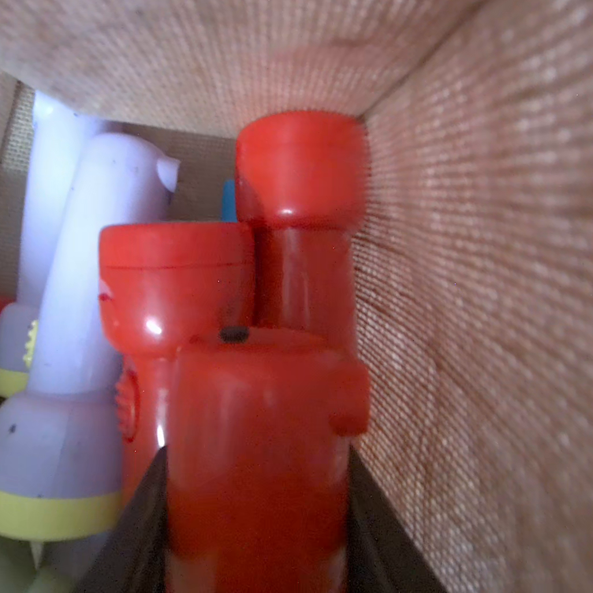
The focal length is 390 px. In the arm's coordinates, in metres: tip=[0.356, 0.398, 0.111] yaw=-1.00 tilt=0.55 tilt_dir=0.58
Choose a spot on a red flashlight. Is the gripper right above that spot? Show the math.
Red flashlight: at (259, 398)
Where the gripper would land: (259, 467)
Error right in the picture ≈ 0.000 m
Error up in the picture ≈ 0.024 m
Picture right, in the arm's axes = (cos(yaw), sin(yaw)) = (cos(-1.00), sin(-1.00)) = (0.540, -0.841)
Picture up, in the arm's axes = (-sin(yaw), cos(yaw)) = (0.841, 0.540)
Move = error right · picture right + error up · picture up = 0.000 · (0.540, -0.841) + 0.024 · (0.841, 0.540) = (0.020, 0.013) m
Goal = tip + move = (0.356, 0.398) + (0.020, 0.013) = (0.376, 0.411) m
Distance to move = √(0.020² + 0.013²) = 0.024 m
Lined up (within 0.02 m)? 0.024 ≥ 0.02, so no
